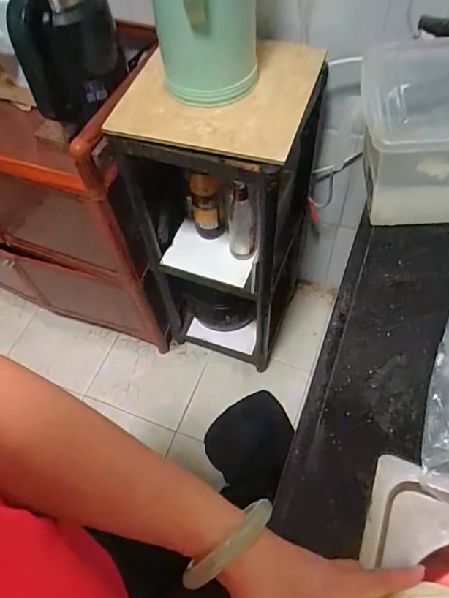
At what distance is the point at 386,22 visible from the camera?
0.802 m

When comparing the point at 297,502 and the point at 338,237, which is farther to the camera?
the point at 338,237

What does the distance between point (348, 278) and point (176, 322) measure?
763mm

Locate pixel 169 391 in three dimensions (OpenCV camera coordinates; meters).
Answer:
(-0.158, 0.266, 1.288)

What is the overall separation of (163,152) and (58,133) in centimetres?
25.0

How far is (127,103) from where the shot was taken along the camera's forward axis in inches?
28.12

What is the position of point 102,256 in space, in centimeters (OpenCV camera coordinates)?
(-27.9, -9.8, 102.7)

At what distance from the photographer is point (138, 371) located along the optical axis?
1.314m

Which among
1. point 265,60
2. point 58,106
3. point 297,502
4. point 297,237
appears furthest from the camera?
point 297,237

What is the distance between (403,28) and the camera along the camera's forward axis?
32.08 inches

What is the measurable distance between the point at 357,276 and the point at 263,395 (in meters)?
0.793

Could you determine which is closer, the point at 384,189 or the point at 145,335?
the point at 384,189

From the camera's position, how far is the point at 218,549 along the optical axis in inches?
11.09

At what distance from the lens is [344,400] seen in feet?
1.519

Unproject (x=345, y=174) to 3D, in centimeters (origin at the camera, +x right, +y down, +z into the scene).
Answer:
(27.4, -28.2, 101.5)

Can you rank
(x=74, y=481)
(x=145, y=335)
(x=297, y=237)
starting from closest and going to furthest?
(x=74, y=481), (x=297, y=237), (x=145, y=335)

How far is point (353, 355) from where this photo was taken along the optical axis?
487 millimetres

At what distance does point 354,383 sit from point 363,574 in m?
0.192

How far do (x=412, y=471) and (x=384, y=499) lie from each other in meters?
0.038

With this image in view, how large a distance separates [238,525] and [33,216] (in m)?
0.885

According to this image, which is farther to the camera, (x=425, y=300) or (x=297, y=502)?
(x=425, y=300)

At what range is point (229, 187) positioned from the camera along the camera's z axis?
2.820 feet

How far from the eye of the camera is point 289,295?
1.362m
